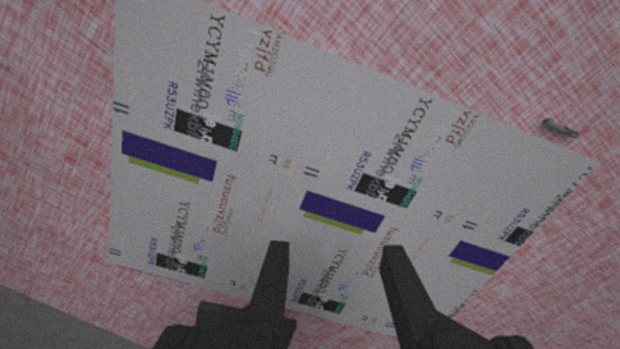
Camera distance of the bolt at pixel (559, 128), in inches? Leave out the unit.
6.7
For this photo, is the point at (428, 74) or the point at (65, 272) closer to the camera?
point at (428, 74)
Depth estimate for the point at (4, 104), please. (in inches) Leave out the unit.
7.1
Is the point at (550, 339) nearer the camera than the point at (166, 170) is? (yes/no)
no
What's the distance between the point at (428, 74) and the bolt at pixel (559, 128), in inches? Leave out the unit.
3.4
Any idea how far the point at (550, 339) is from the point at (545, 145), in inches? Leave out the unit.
8.3
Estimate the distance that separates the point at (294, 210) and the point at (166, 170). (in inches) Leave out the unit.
3.6
